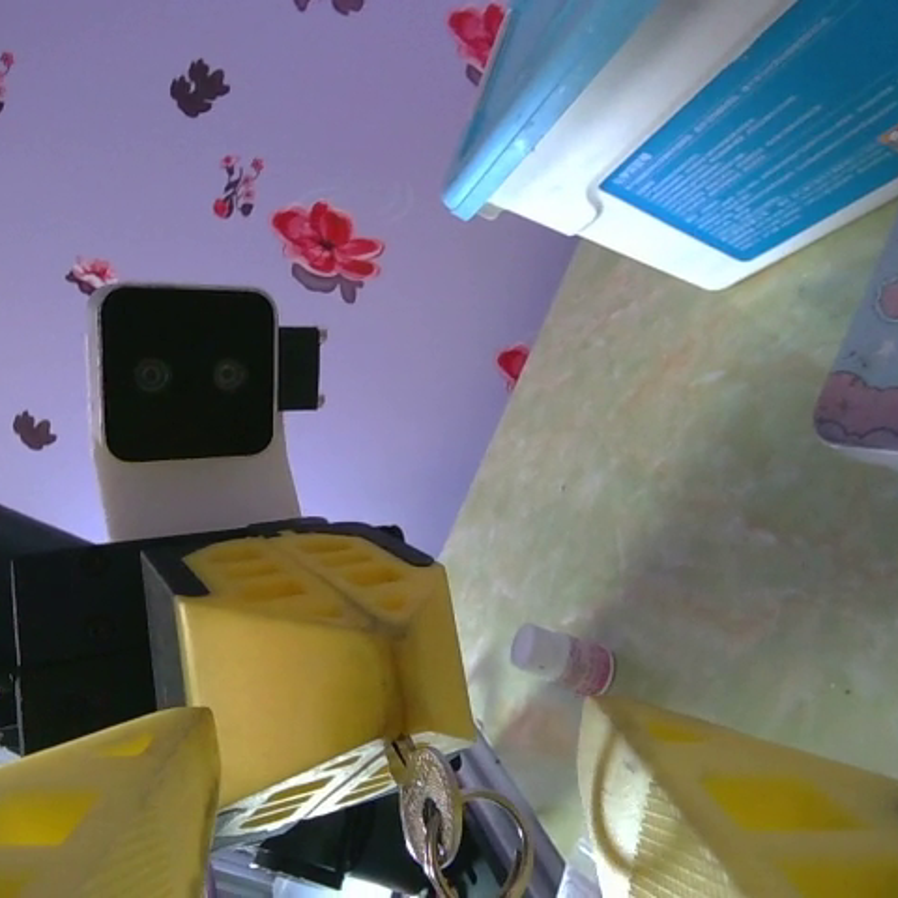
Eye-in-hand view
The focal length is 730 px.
Suppose you drive the end effector forward by 130 mm. Would you still come up short of the small vial @ (577,665)?
Options: Yes | No
Yes
Is the small vial @ (577,665) further left than the gripper is?
Options: Yes | No
No
The key @ (423,775) — how much sideways and how much up or down to line up, in millimetres?
3 mm right, 8 mm down
